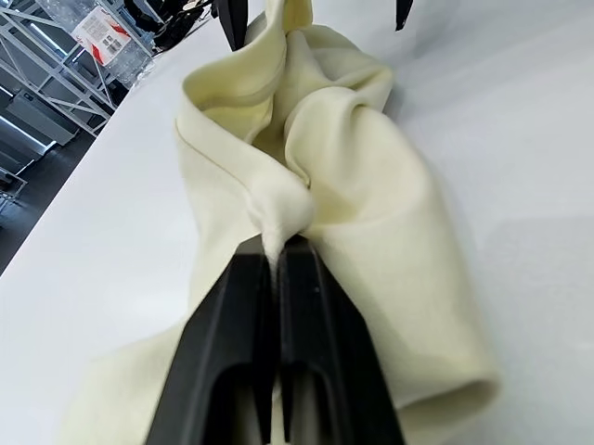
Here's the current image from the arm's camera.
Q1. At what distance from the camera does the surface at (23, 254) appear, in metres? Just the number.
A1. 0.454

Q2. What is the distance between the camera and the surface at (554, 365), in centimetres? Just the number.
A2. 8.6

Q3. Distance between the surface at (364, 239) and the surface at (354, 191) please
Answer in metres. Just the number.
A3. 0.036

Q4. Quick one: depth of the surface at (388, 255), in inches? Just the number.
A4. 3.2

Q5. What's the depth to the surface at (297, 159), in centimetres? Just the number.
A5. 13.3

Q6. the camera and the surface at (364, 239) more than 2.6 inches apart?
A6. yes

